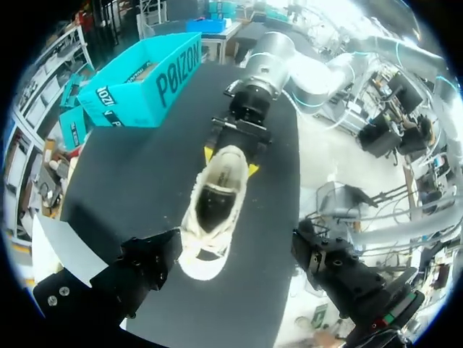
In camera-relative terms, what left/right, up/down and forward/back movement carries the shoebox located at (x=132, y=92) to the position of the shoe located at (x=210, y=220)? Measure in centimeters.
Answer: 18.3 right; 25.2 down; 0.4 back
So the gripper opens to 3.3 cm. Is the shoe too wide for it? (yes/no)
Answer: Yes.
